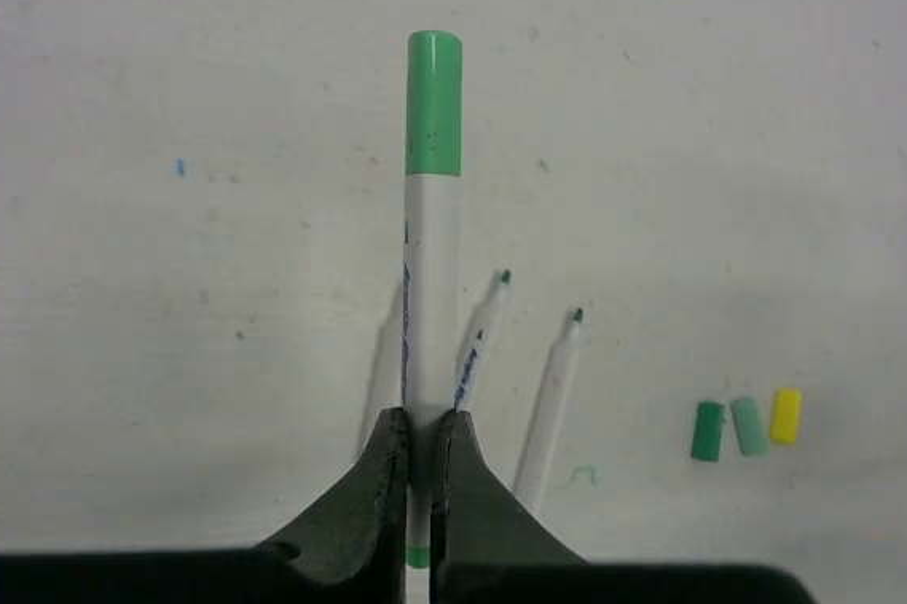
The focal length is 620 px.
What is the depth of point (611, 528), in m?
0.30
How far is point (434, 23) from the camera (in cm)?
27.8
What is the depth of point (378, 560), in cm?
6.5
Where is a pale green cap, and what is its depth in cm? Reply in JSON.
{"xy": [434, 51], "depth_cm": 12.6}
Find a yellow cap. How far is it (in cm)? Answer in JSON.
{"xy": [788, 399], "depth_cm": 35.5}
